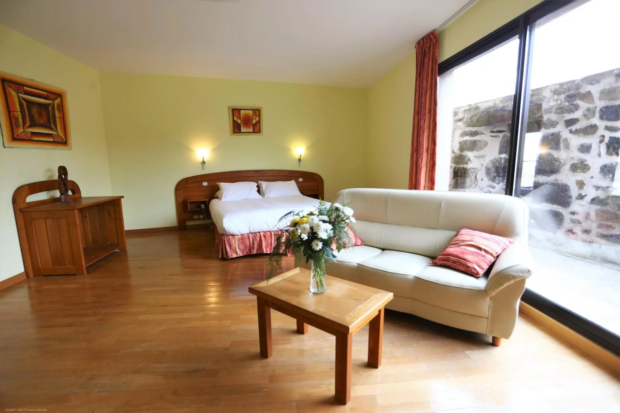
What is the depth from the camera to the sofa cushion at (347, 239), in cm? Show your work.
Opposite edges: (331, 247), (362, 241)
Real size across the view ≈ 27.1 cm
Size in the image = √((362 - 331)² + (247 - 241)²) = 32 px
Focal length ≈ 270 px
Distance = focal length · real size / size in the image = 270 · 27.1 / 32 = 228.7 cm
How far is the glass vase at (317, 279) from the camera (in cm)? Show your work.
Opposite edges: (318, 262), (317, 294)
Real size across the view ≈ 18.7 cm
Size in the image = √((318 - 317)² + (294 - 262)²) = 32 px
Distance = focal length · real size / size in the image = 270 · 18.7 / 32 = 157.8 cm
